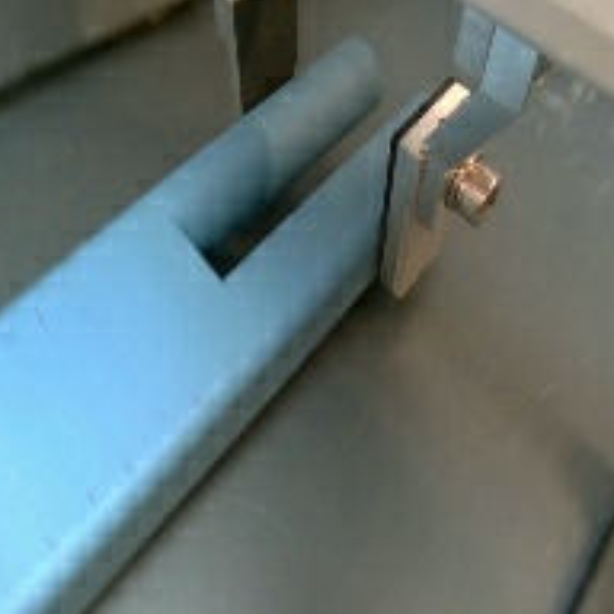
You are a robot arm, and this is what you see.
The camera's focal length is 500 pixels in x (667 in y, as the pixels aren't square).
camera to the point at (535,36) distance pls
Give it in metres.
It's about 0.067 metres away.
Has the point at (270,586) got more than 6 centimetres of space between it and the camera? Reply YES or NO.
YES
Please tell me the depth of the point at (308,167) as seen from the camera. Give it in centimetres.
15.6 centimetres, roughly.
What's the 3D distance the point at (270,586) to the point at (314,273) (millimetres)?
I get 54 millimetres.
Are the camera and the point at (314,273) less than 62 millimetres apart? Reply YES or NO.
NO
